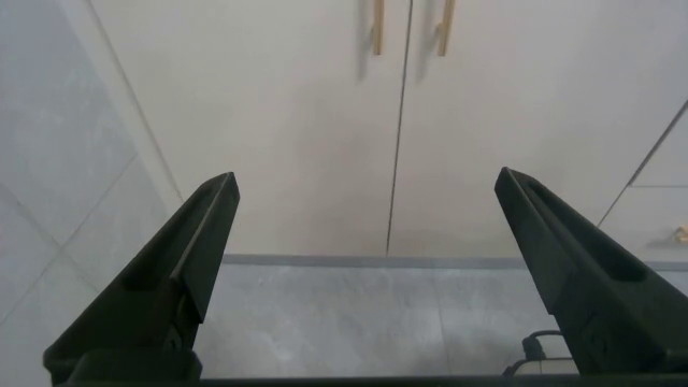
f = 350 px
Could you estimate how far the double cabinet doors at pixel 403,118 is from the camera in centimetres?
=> About 50.1 cm
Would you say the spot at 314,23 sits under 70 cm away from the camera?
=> Yes
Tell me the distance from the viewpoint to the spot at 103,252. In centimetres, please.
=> About 49.1 cm
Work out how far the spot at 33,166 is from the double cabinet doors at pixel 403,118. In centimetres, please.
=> About 44.5 cm
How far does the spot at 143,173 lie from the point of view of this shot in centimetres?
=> About 58.5 cm
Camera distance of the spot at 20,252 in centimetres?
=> About 37.0 cm
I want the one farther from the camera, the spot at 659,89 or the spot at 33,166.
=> The spot at 659,89
